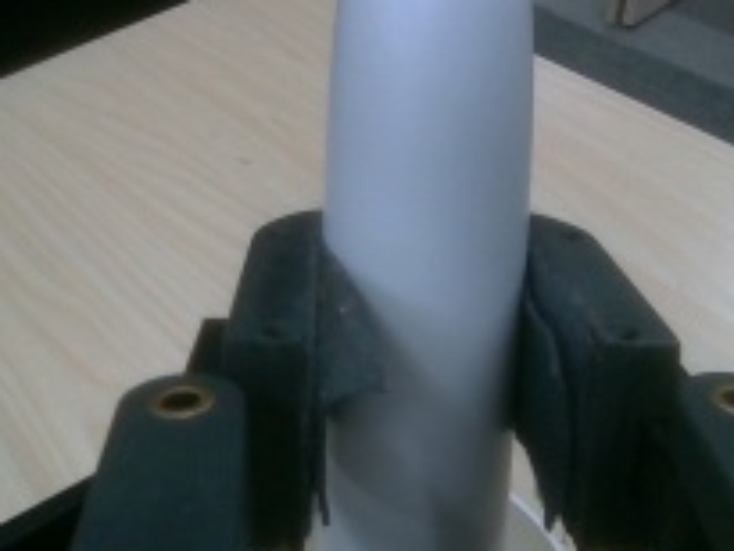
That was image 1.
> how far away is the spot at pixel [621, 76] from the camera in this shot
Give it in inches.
~67.3 in.
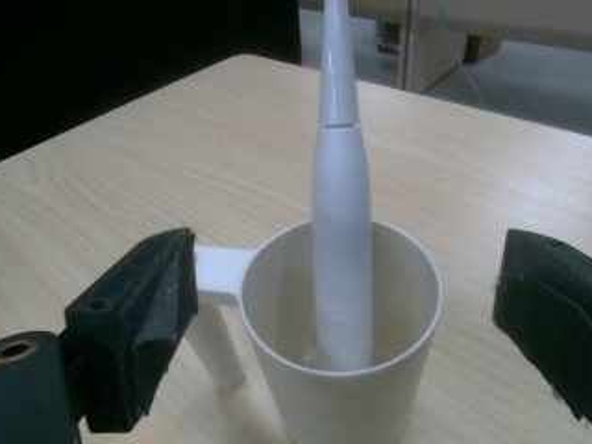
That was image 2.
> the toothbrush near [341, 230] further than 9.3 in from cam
No.
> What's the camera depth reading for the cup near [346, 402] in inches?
~5.4 in.
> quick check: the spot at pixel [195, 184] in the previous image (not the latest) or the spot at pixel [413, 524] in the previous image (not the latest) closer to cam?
The spot at pixel [413, 524] in the previous image (not the latest).
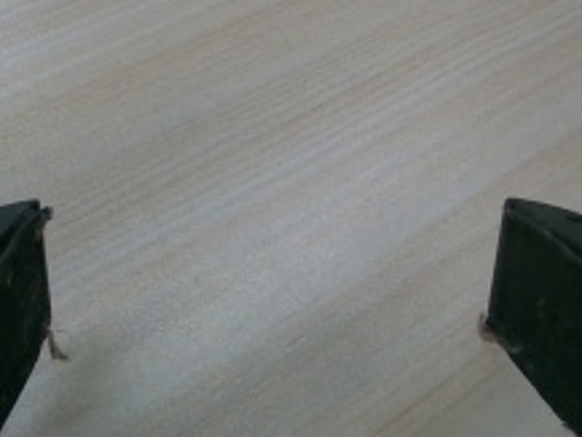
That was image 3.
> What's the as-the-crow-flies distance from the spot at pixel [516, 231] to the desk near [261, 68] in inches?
~3.4 in.
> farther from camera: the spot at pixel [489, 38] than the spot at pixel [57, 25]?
Yes.
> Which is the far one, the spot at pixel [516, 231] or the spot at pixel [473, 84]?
The spot at pixel [473, 84].
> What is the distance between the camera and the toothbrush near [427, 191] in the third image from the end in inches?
~3.4 in.
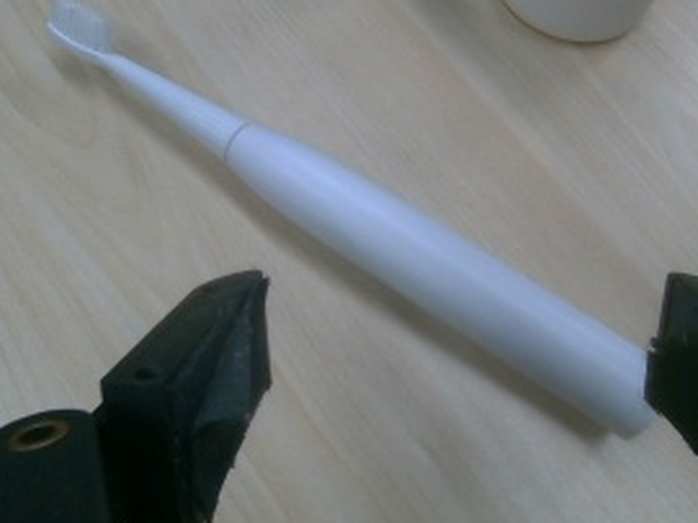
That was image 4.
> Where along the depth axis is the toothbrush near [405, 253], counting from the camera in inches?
~6.4 in.
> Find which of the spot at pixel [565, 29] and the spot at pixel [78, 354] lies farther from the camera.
The spot at pixel [565, 29].
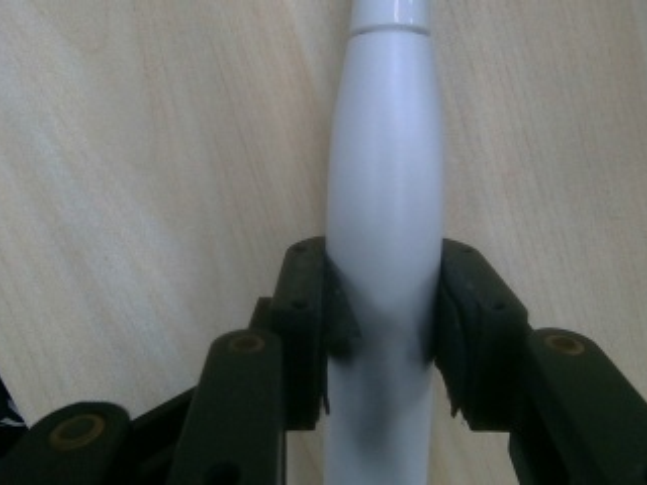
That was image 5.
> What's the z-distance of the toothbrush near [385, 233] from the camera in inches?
~3.2 in.
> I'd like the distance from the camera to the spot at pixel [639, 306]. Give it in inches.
~4.7 in.
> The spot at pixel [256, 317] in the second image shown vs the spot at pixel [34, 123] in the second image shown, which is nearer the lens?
The spot at pixel [256, 317] in the second image shown.
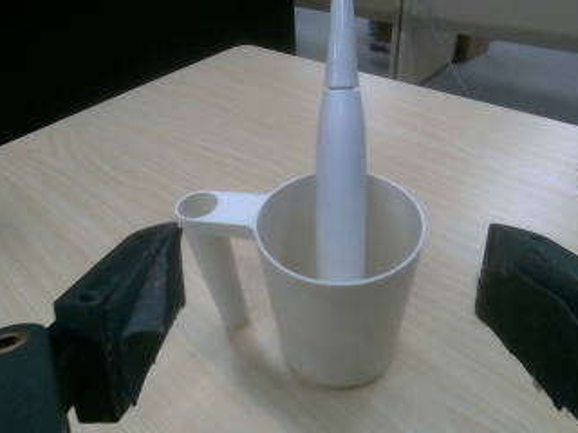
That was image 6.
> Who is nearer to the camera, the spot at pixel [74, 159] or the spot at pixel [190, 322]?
The spot at pixel [190, 322].
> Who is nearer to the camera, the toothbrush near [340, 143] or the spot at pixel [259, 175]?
The toothbrush near [340, 143].
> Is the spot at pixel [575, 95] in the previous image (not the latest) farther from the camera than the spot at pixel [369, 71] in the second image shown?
No.
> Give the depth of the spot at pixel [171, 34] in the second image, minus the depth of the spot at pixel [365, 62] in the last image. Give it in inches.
-66.5 in.
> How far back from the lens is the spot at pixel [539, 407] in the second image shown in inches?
~7.9 in.
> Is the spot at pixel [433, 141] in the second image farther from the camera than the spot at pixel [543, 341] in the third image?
Yes.
